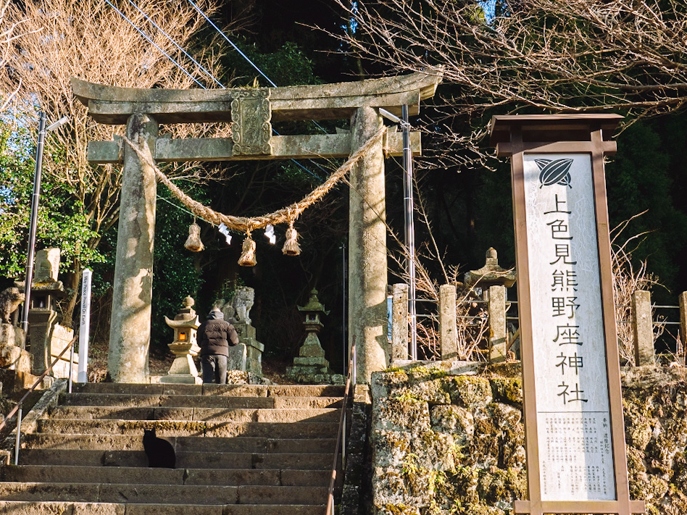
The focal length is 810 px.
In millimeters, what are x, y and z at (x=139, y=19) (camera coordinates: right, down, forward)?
(-4572, -5326, 17964)

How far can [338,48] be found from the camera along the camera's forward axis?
20930mm

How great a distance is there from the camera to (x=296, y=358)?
18.1 metres

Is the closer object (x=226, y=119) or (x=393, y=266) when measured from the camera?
(x=226, y=119)

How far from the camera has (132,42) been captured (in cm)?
1730

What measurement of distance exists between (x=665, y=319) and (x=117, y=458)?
866 centimetres

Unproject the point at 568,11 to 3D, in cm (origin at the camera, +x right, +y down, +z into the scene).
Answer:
(210, -230, 754)

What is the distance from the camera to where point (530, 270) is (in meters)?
5.89

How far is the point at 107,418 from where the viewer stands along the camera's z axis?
29.6 ft

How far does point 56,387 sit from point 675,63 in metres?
7.51

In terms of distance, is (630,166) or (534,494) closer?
(534,494)

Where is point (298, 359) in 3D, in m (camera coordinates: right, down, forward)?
(-1.01, 2.28, 18.01)

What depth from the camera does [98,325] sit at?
1947cm

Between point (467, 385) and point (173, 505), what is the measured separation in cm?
287

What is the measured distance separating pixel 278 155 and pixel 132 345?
331 cm

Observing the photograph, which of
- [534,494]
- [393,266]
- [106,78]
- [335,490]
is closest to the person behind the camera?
[534,494]

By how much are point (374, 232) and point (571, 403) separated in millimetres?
5437

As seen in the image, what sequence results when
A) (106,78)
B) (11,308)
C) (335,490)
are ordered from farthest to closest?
(106,78)
(11,308)
(335,490)

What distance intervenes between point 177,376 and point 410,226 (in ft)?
16.2

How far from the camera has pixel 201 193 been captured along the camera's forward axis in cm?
1846

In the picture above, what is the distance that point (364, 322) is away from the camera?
34.2ft

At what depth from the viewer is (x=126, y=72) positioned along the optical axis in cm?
1691

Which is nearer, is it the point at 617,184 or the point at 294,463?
the point at 294,463
